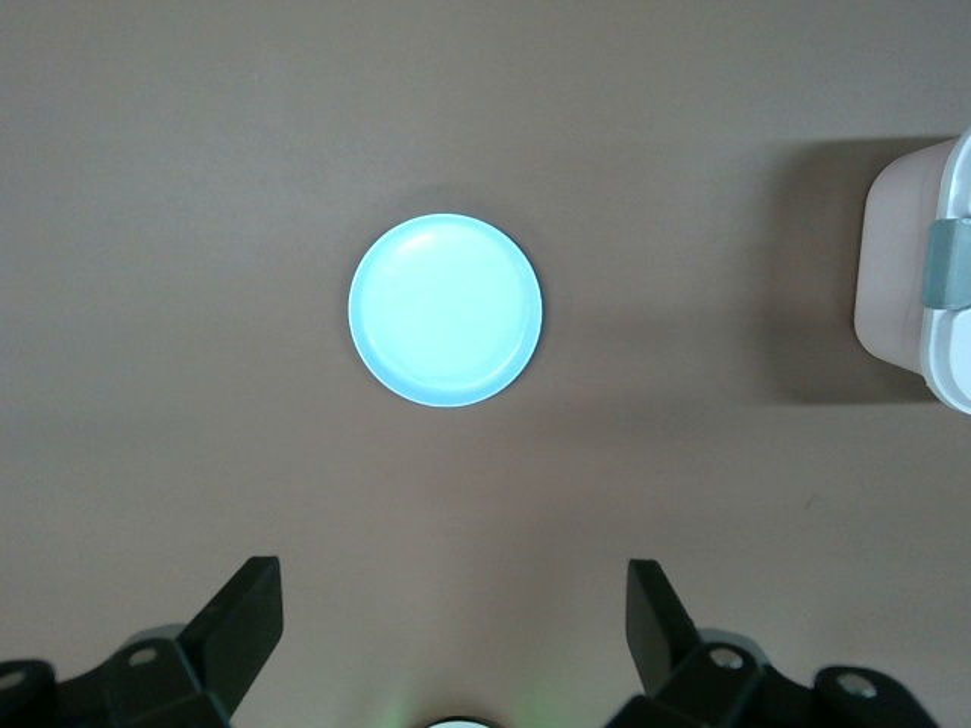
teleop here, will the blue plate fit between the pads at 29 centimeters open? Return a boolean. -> true
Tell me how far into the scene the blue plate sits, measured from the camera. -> I'd say 57.7 centimeters.
